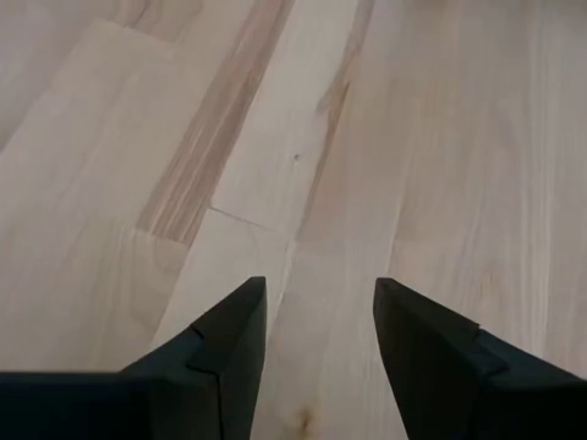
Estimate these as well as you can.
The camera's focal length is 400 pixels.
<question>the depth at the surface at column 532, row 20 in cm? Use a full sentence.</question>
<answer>From the lens, the surface at column 532, row 20 is about 29.1 centimeters away.</answer>
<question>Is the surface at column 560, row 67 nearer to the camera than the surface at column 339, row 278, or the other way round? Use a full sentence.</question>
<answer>Between the surface at column 339, row 278 and the surface at column 560, row 67, the one that comes first in depth is the surface at column 339, row 278.</answer>
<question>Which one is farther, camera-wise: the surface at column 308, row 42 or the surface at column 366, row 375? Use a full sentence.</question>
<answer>Of the surface at column 308, row 42 and the surface at column 366, row 375, the more remote from the camera is the surface at column 308, row 42.</answer>
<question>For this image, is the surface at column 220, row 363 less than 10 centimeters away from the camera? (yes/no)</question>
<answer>yes</answer>
